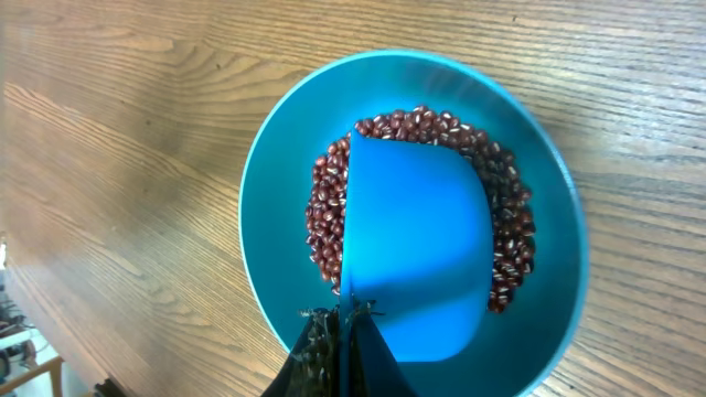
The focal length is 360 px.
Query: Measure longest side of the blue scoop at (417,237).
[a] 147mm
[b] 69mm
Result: b
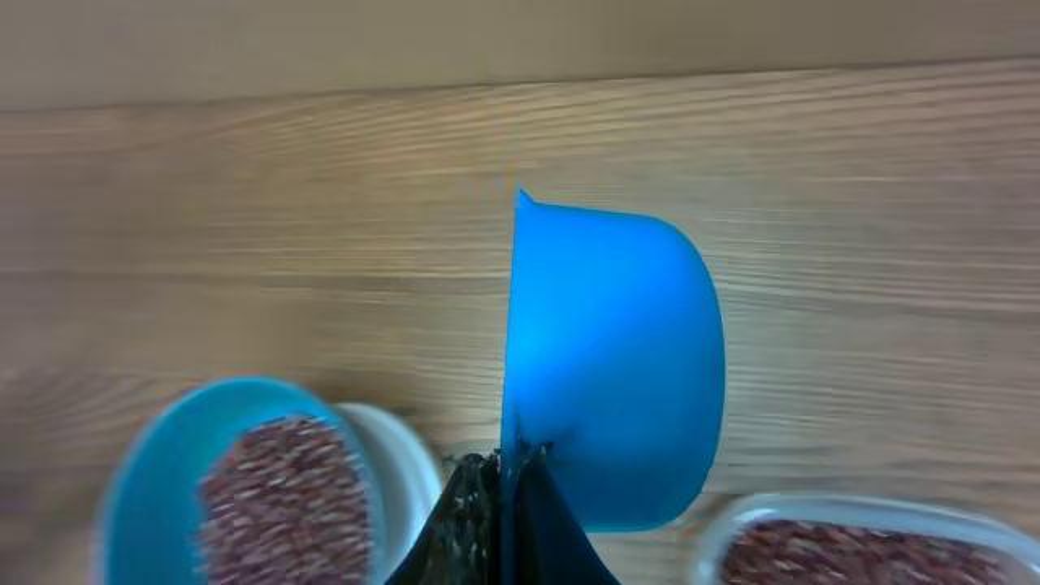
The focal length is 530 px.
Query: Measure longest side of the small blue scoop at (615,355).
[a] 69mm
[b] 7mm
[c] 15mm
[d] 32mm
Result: a
